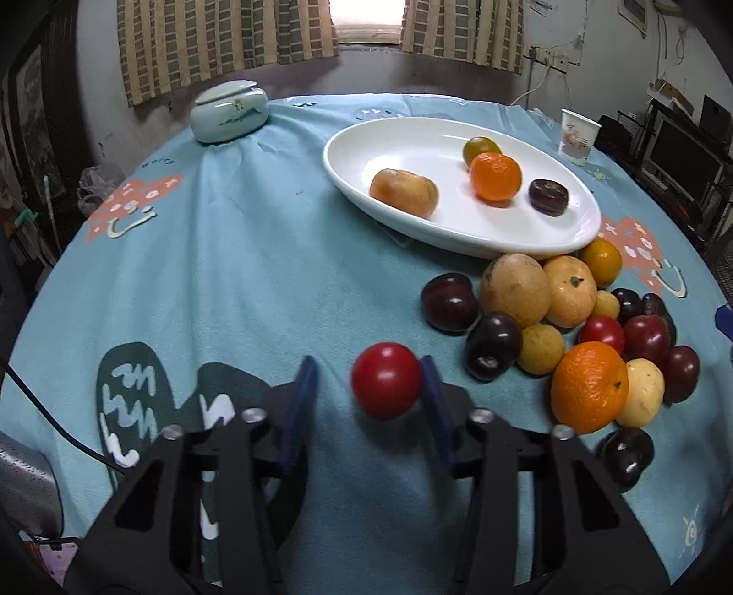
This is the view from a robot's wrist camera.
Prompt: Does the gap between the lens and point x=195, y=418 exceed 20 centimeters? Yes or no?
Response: No

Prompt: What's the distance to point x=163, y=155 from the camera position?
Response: Depth: 33.5 centimeters.

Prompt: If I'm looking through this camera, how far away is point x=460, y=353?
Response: 13.5 centimeters or so.

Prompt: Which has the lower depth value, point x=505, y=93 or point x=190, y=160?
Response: Looks like point x=190, y=160.

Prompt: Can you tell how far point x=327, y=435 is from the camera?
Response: Estimated at 10.7 centimeters.

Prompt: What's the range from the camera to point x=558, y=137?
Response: 42.1 centimeters from the camera.

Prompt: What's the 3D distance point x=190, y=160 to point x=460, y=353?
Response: Just about 41.0 centimeters.

